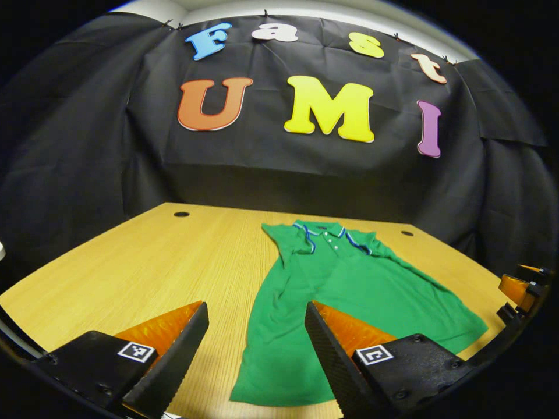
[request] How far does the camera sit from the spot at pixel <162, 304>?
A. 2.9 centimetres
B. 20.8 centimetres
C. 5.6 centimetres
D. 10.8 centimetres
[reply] B. 20.8 centimetres
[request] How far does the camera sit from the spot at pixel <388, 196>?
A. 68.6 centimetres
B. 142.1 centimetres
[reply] A. 68.6 centimetres
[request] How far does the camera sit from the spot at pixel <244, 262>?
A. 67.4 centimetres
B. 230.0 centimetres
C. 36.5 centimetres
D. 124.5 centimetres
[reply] C. 36.5 centimetres
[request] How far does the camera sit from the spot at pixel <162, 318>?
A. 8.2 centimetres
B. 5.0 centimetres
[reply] A. 8.2 centimetres
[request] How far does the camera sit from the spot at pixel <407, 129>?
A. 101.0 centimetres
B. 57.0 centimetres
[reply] B. 57.0 centimetres
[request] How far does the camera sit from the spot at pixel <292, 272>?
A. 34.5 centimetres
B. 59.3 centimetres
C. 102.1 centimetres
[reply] A. 34.5 centimetres
